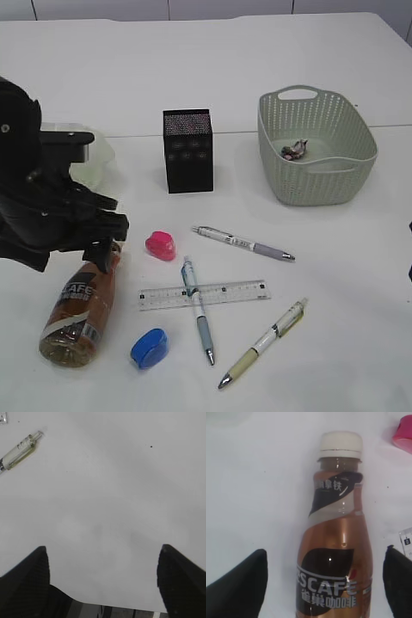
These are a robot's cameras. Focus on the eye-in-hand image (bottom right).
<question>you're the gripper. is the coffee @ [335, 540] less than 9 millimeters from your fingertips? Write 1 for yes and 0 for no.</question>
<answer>0</answer>
